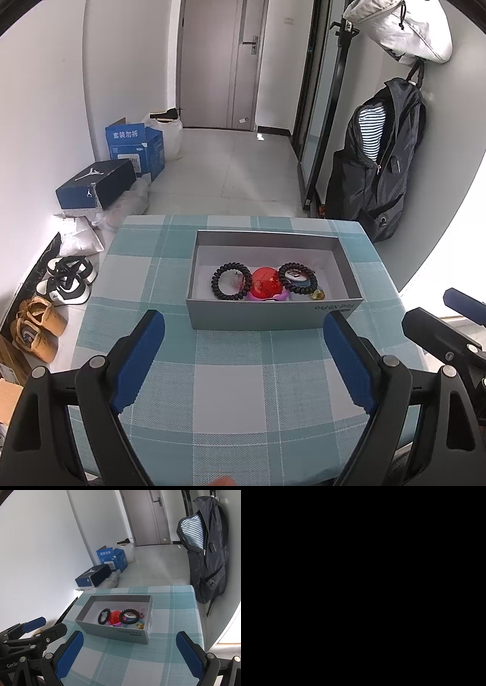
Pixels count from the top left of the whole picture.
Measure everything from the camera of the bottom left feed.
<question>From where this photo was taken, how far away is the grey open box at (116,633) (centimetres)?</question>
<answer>21.5cm</answer>
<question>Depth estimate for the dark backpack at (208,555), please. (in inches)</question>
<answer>11.8in</answer>
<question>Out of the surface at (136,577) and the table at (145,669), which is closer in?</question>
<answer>the table at (145,669)</answer>
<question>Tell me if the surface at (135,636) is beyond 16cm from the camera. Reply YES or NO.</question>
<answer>YES</answer>
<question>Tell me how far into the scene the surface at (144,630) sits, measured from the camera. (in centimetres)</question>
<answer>18.4cm</answer>
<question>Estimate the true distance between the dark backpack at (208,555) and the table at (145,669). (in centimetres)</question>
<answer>41.3cm</answer>
